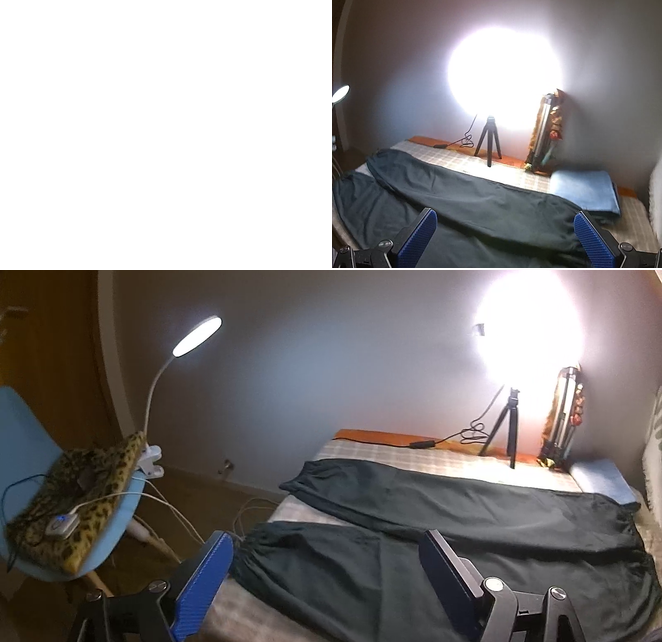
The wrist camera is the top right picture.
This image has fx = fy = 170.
Please report the distance between the lens and the folded blue cloth seen at (584,190). Answer: 52 centimeters
Give me the depth of the surface at (396,81). Answer: 76 centimeters
From the camera, how far is the surface at (515,162)? Answer: 71 centimeters
hey which is further back, the surface at (446,29) or the pants seen at (475,217) Answer: The surface at (446,29)
What's the depth to the surface at (486,175)? Answer: 59 centimeters
